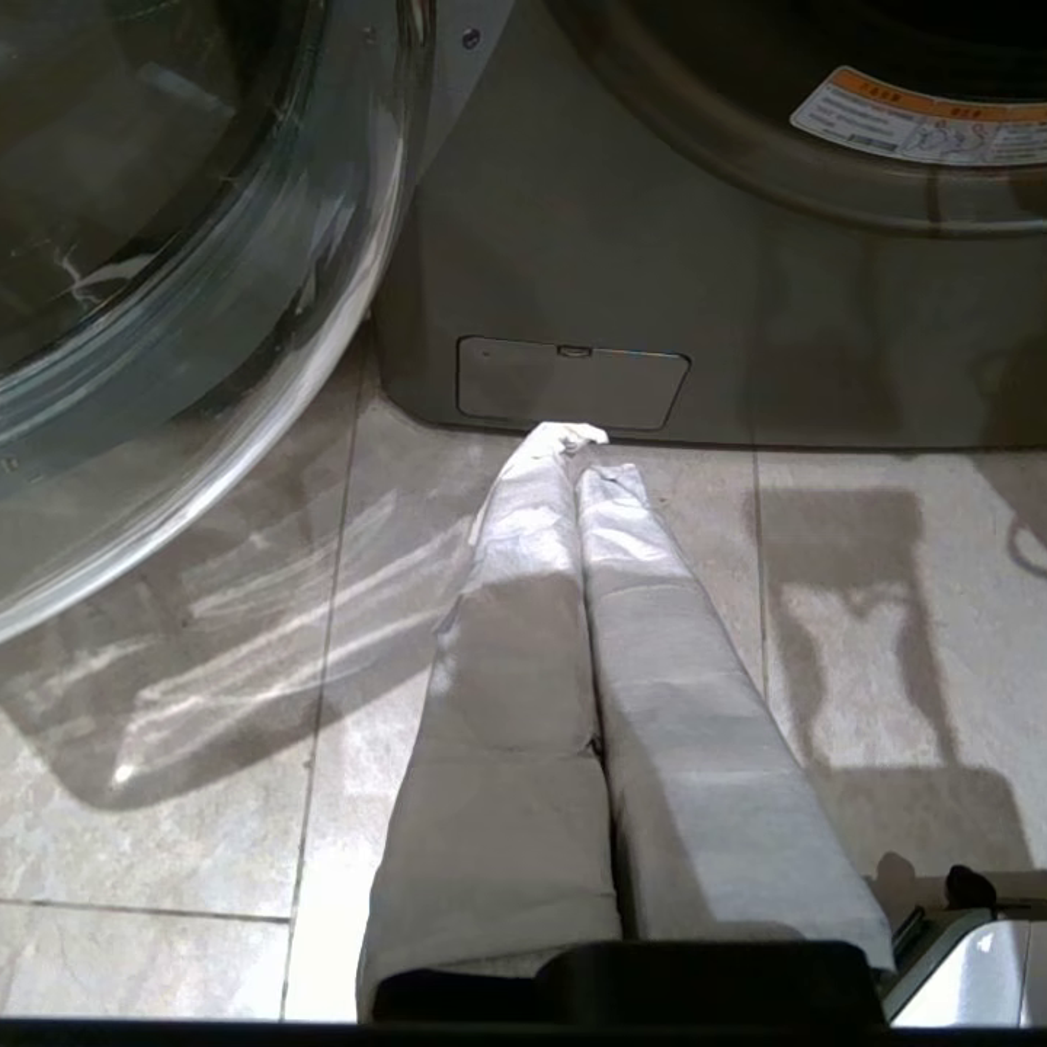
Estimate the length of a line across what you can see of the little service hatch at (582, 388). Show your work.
Actual size ≈ 16.2 cm
Endpoints: (457, 377), (677, 397)
Size in the image = √((677 − 457)² + (397 − 377)²) = 221 px
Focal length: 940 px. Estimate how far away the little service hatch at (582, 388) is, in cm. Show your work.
Depth = focal length × actual size / size in the image = 940 × 16.2 / 221 = 68.9 cm
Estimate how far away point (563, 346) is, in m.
0.643
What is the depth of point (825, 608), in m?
0.727
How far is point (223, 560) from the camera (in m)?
0.733
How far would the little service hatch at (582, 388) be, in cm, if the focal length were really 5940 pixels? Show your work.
Depth = focal length × actual size / size in the image = 5940 × 16.2 / 221 = 435.4 cm
